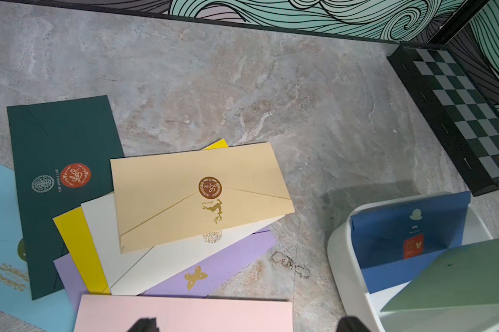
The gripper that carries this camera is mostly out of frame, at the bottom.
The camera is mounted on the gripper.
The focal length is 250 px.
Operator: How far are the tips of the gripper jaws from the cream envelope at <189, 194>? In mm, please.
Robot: approx 237mm
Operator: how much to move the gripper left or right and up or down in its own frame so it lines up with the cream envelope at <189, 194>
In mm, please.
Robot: It's 74mm to the left and 65mm down.
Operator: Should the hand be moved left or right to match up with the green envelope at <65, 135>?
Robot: It's left for the green envelope at <65, 135>.
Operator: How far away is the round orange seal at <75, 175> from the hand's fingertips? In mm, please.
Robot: roughly 286mm
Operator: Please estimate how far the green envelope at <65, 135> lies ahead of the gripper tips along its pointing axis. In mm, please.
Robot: Something like 237mm.
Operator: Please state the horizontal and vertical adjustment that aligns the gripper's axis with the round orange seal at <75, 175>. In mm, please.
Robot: Move 200mm to the left and 34mm down.
